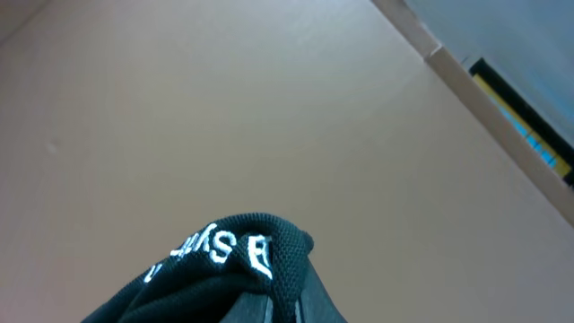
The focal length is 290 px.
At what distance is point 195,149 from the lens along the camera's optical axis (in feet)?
1.495

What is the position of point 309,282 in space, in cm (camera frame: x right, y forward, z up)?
(0.5, 7.1, -2.9)

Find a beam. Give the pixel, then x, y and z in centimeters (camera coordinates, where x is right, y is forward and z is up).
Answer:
[448, 62], at (25.3, 45.3, 15.7)

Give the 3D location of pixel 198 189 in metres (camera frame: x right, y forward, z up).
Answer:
(-0.139, 0.456, -0.043)

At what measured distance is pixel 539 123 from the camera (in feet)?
2.447

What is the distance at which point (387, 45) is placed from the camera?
464 millimetres

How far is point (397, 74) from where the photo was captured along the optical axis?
463mm

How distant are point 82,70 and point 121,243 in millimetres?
279

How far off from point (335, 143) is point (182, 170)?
0.244 metres

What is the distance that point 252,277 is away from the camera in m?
0.074

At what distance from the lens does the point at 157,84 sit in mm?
455

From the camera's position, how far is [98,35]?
45.4 cm

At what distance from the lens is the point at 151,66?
0.455 m

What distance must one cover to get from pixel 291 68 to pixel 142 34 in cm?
24.2

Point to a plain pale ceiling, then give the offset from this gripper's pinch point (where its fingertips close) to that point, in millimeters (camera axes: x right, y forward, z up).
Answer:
(224,107), offset (-98, 361, 120)

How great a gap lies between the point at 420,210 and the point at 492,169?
136 mm
